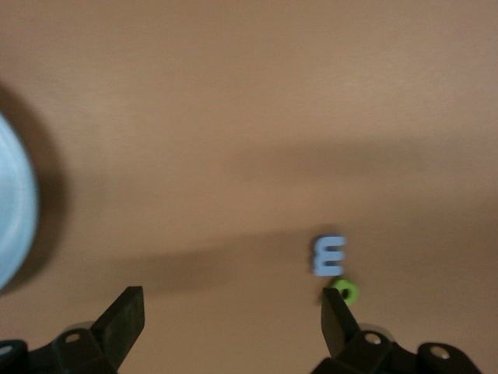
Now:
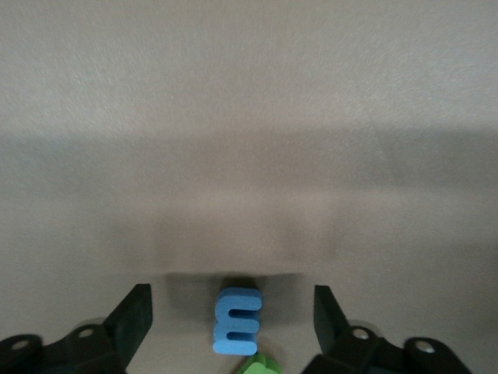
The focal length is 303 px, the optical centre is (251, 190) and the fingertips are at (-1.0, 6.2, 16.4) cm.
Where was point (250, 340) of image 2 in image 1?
[338, 265]
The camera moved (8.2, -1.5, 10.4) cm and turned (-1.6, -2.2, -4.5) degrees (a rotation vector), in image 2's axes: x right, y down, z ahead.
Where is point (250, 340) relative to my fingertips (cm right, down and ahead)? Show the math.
Match in image 1: (338, 265)
Lens distortion: small
Without the rotation = (338, 265) rotated by (1.6, 2.2, 4.5) degrees = (344, 264)
Disparity in x = 344 - 250 = 94 px
Pixels from centre = 344 - 251 = 93 px
Depth = (focal length · move right - pixels from centre · move ahead) / disparity = (303 · 8.2 - 93 · 10.4) / 94 = (2484.6 - 967.2) / 94 = 1517.4 / 94 = 16.1 cm
Right of the camera = (x - centre x) · depth / focal length = (250 - 251) · 16.1 / 303 = -0.1 cm
Down from the camera = (y - centre y) · depth / focal length = (340 - 190) · 16.1 / 303 = 8.0 cm
Offset = (right, down, depth) - fingertips = (-0.1, 8.0, 16.1) - (-1.0, 6.2, 16.4) = (0.9, 1.8, -0.3) cm
Between the fingers? no
